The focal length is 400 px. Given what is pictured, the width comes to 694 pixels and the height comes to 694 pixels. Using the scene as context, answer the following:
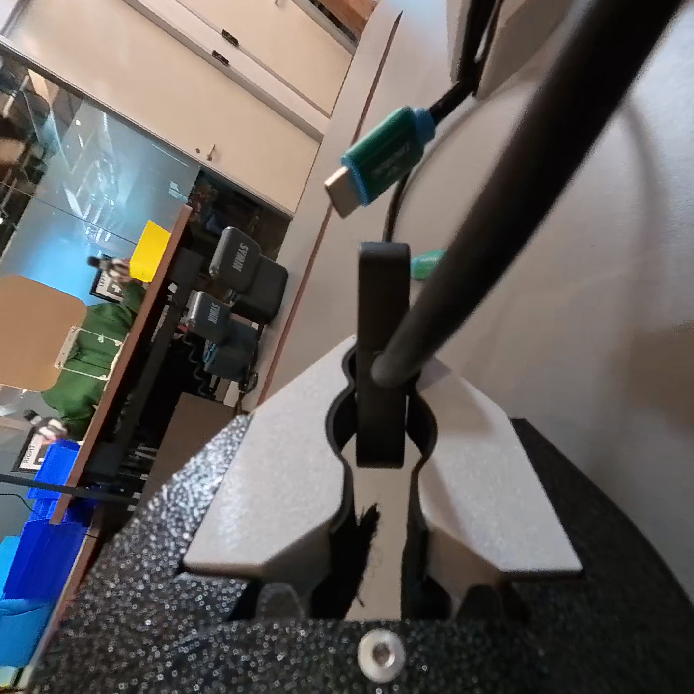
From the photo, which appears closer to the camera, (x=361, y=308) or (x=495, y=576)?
(x=495, y=576)

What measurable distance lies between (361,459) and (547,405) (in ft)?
0.245

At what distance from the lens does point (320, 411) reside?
3.80 inches

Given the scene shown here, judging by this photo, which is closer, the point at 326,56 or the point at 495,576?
the point at 495,576

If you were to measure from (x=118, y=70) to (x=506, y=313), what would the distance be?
181.10 inches

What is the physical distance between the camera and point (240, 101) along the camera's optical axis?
416.4 centimetres

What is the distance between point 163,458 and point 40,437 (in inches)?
87.79

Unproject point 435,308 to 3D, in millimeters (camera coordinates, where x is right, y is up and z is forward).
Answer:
(14, 6, 59)

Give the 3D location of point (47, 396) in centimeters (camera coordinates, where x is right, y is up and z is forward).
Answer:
(-137.8, -24.3, 195.7)

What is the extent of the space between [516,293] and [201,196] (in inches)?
167.63

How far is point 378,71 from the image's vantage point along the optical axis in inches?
20.80

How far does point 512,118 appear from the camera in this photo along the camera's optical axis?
227 mm

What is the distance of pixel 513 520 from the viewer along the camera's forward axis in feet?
0.217

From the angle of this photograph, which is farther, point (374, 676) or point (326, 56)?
point (326, 56)

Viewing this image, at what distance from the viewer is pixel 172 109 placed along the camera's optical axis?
12.660 ft

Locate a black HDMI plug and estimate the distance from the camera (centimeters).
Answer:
[383, 317], 9.9 centimeters

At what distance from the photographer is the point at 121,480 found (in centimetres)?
162.7

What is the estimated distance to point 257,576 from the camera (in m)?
0.061
